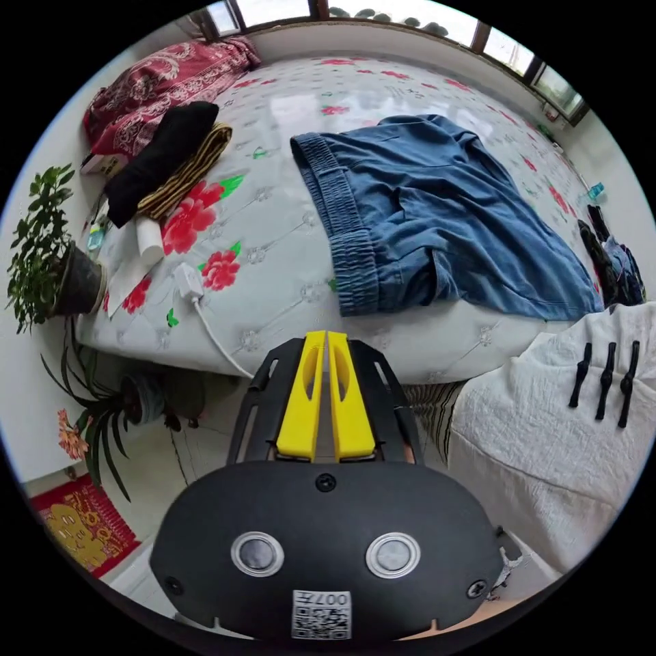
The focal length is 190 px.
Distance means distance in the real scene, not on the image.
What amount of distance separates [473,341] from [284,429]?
0.285 m

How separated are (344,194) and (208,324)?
28.0cm

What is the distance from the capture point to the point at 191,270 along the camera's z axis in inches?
9.69

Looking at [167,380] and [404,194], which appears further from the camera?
[167,380]

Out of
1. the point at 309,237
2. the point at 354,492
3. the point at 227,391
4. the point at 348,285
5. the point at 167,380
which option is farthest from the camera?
the point at 227,391

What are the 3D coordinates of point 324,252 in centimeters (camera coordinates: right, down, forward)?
(-0.7, -11.2, 25.4)

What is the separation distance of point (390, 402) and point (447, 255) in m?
0.240

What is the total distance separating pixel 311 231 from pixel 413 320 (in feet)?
0.632

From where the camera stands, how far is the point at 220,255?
261mm

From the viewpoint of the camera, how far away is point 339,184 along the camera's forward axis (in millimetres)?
246

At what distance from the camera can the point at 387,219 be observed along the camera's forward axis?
241 millimetres

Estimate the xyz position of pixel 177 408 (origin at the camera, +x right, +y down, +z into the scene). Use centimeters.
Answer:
(-68.4, 33.8, 65.6)

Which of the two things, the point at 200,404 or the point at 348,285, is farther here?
the point at 200,404

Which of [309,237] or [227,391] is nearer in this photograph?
[309,237]

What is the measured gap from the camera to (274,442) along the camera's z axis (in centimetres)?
6.2

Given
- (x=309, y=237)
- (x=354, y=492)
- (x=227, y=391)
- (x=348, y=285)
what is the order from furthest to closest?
(x=227, y=391), (x=309, y=237), (x=348, y=285), (x=354, y=492)

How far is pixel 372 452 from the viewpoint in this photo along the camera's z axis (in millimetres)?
62

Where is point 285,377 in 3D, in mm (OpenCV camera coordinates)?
(-20, 21, 86)

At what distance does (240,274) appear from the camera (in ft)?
0.839

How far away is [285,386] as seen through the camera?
0.082 metres

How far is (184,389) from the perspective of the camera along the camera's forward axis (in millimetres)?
643

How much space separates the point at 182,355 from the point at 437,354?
0.390m

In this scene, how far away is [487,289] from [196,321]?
44.4 cm
